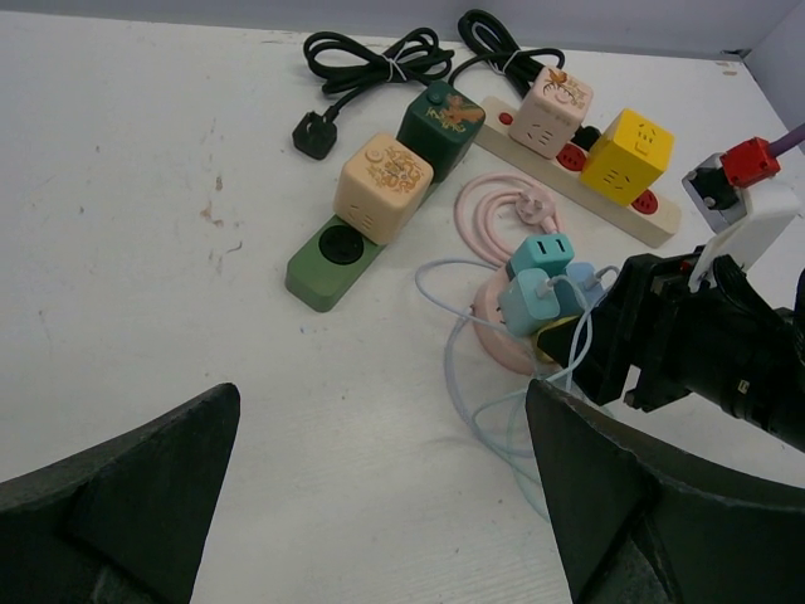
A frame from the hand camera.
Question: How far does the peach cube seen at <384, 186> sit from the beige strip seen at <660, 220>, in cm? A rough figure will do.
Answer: roughly 32 centimetres

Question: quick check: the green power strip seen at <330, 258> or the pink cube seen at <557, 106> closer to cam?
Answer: The green power strip, I think.

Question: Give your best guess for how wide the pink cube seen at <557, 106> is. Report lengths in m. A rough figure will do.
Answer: Approximately 0.06 metres.

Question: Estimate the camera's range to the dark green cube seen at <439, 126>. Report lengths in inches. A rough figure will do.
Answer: 16 inches from the camera.

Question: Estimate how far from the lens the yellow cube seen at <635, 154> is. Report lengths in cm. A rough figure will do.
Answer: About 46 centimetres.

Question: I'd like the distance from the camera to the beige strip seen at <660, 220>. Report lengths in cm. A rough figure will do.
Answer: The camera is 52 centimetres from the beige strip seen at <660, 220>.

